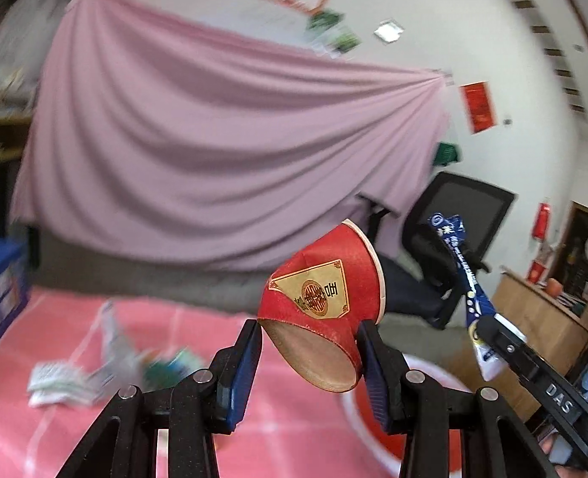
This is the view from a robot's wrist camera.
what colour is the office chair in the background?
the office chair is black.
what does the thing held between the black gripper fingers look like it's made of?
paper or thin card
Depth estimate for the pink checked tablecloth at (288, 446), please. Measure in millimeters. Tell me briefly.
In camera coordinates, the pink checked tablecloth at (288, 446) has a depth of 192 mm.
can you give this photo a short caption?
robot gripper holding a cup above a table
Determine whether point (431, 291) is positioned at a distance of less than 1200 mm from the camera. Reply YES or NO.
YES
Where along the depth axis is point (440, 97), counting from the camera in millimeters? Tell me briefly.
Measured from the camera, point (440, 97) is 1056 mm away.
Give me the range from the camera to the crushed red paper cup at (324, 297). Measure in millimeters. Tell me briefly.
The distance from the camera to the crushed red paper cup at (324, 297) is 116 mm.
